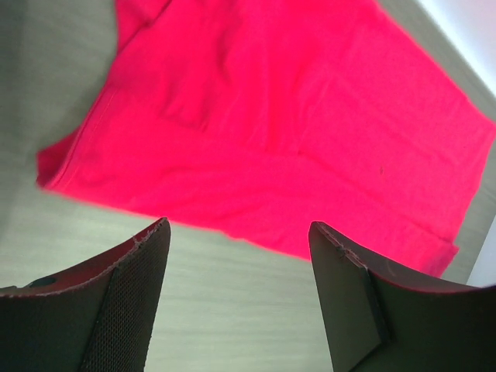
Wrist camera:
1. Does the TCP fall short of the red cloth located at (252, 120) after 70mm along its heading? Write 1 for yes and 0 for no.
1
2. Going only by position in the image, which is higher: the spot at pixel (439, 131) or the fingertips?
the spot at pixel (439, 131)
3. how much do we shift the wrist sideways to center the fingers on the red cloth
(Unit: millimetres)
8mm to the right
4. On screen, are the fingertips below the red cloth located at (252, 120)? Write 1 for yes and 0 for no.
1
